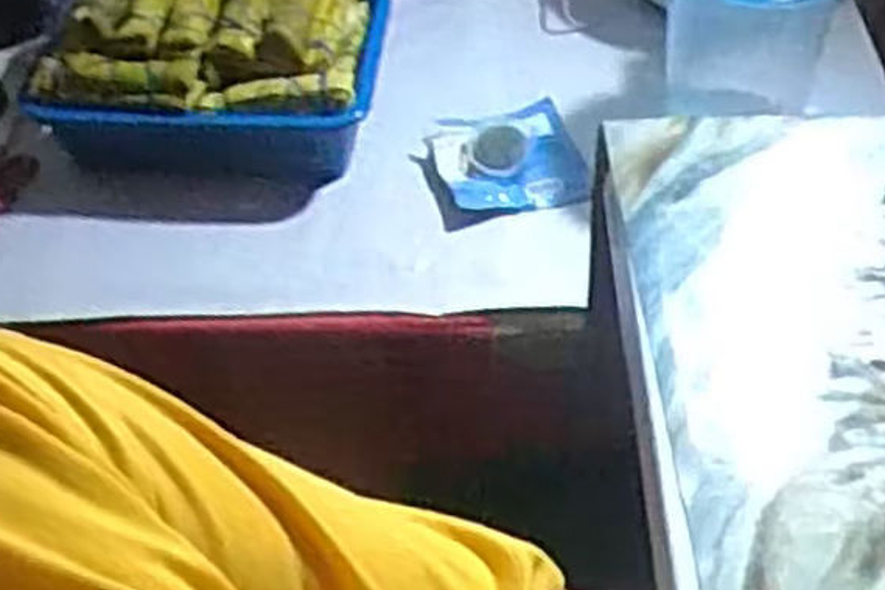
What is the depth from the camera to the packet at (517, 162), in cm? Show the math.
Edges: (437, 178), (577, 146)
True span across the line of sight ~ 13.5 cm
Span in the image = sqrt((577 - 437)**2 + (178 - 146)**2) = 144 px
Focal length ~ 1180 px
Distance from the camera = focal length * true span / span in the image = 1180 * 13.5 / 144 = 110.6 cm
